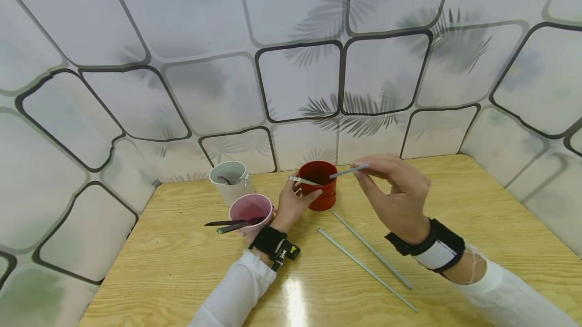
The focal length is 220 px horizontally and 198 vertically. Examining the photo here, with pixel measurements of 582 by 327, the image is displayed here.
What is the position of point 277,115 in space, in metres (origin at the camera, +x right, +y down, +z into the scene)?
(-0.034, -0.138, 0.570)

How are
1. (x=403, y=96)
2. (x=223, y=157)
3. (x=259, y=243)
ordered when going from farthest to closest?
1. (x=223, y=157)
2. (x=403, y=96)
3. (x=259, y=243)

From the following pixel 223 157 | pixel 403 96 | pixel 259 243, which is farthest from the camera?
pixel 223 157

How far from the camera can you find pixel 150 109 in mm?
498

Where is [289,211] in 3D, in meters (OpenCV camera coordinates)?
(-0.001, 0.111, 0.449)

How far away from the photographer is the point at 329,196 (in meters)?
0.53

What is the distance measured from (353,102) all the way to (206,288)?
58.5cm

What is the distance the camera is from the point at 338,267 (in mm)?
462

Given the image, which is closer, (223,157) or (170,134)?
(170,134)

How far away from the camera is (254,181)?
0.67m

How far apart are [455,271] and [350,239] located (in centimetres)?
22.3

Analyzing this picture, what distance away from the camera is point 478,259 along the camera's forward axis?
300mm

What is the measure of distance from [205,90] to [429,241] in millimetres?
522

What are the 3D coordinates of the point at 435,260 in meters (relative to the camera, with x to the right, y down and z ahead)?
(0.192, 0.143, 0.289)

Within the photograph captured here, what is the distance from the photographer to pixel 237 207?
48.9 centimetres

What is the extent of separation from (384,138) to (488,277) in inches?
16.73

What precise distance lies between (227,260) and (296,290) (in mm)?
173

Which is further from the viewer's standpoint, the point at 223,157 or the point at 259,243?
the point at 223,157

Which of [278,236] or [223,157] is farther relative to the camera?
[223,157]

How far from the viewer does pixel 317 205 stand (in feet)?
1.76

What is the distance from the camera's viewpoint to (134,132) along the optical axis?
557mm

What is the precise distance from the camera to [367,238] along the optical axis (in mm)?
508

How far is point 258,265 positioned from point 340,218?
0.803ft
